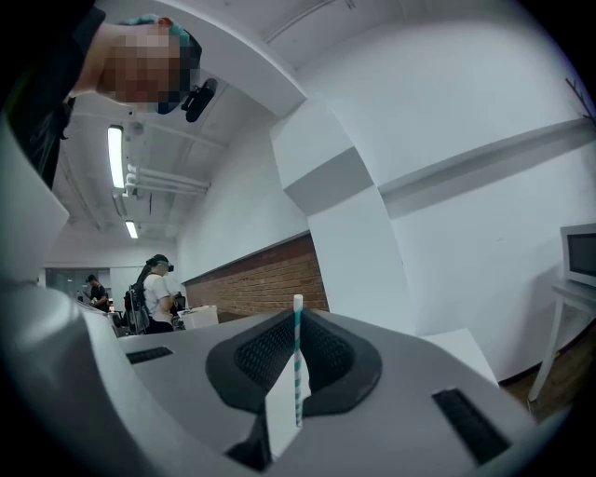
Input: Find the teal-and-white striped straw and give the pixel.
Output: (297, 320)
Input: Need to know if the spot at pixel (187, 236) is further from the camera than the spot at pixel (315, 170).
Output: Yes.
